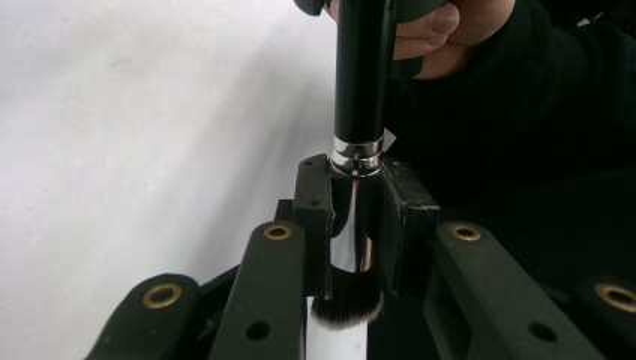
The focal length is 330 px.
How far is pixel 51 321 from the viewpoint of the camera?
0.383ft

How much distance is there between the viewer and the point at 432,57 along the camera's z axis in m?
0.19

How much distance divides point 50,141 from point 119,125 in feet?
0.10

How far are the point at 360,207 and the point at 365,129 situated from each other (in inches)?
0.80

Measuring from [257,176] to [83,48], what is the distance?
0.395 ft

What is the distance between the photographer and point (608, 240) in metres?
0.24

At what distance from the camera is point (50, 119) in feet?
0.50

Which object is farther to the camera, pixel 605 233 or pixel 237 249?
pixel 605 233

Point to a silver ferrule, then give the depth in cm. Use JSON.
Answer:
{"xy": [357, 153], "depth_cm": 8.2}

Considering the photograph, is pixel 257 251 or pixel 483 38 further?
pixel 483 38

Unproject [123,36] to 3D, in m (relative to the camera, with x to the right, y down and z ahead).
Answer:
(-0.122, -0.090, 0.202)

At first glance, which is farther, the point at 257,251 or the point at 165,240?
the point at 165,240

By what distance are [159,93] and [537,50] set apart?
0.816ft

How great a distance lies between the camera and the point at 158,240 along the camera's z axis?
15.4 centimetres

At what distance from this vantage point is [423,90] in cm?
23.4

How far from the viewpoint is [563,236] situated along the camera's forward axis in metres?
0.25

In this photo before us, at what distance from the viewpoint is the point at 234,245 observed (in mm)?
178

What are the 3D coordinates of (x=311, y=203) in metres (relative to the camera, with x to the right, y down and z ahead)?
(-0.002, 0.005, 0.073)
